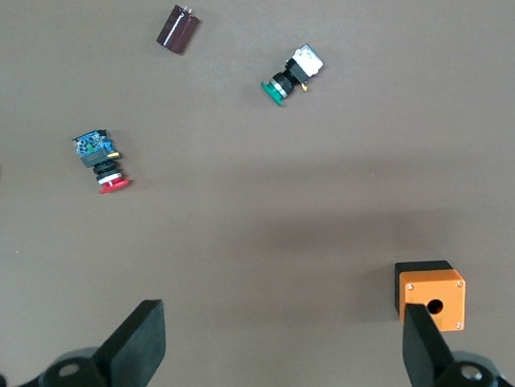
From the image, estimate how long the dark purple cylinder at pixel (177, 32) really is. Give it in inches.
My estimate is 2 inches.
